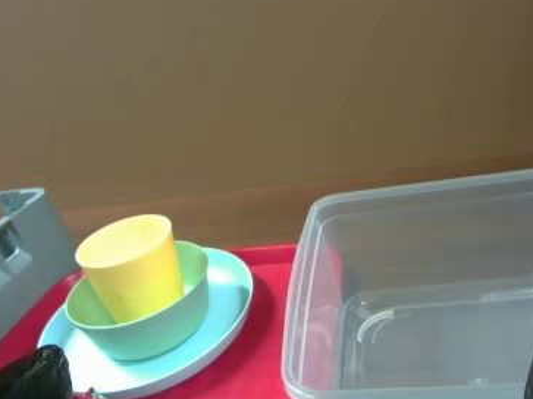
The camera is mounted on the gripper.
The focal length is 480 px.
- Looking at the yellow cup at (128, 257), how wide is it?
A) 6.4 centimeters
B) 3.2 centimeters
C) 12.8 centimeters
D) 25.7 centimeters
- A) 6.4 centimeters
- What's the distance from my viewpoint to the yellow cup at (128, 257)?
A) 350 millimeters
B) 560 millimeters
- A) 350 millimeters
